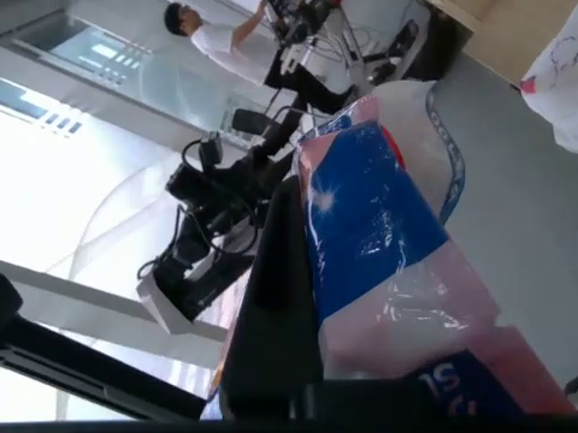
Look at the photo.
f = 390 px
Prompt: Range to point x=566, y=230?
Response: 123.0 centimeters

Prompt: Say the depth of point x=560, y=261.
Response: 121.2 centimeters

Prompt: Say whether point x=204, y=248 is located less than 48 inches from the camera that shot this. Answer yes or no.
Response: Yes

